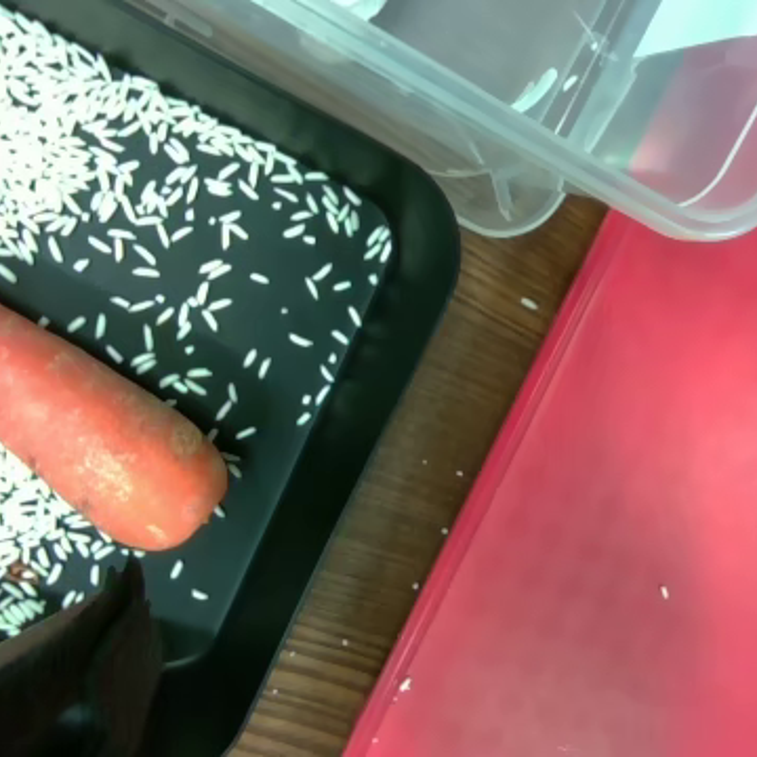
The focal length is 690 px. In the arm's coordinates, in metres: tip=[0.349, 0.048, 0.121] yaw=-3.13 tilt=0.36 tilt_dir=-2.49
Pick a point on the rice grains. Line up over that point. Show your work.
Rice grains: pixel (156, 186)
Where the gripper would land: (368, 408)
Error right in the picture ≈ -0.053 m
Error up in the picture ≈ 0.062 m
Picture right, in the arm's axes = (cos(yaw), sin(yaw)) = (cos(-3.13), sin(-3.13)) = (-1.000, -0.012)
Picture up, in the arm's axes = (-sin(yaw), cos(yaw)) = (0.012, -1.000)
Move = error right * picture right + error up * picture up = -0.053 * (-1.000, -0.012) + 0.062 * (0.012, -1.000) = (0.054, -0.061) m
Goal = tip + move = (0.349, 0.048) + (0.054, -0.061) = (0.403, -0.013) m
Length of the move = sqrt(0.054^2 + (-0.061)^2) = 0.081 m
Lined up before moving (within 0.02 m)? 0.081 >= 0.02, so no
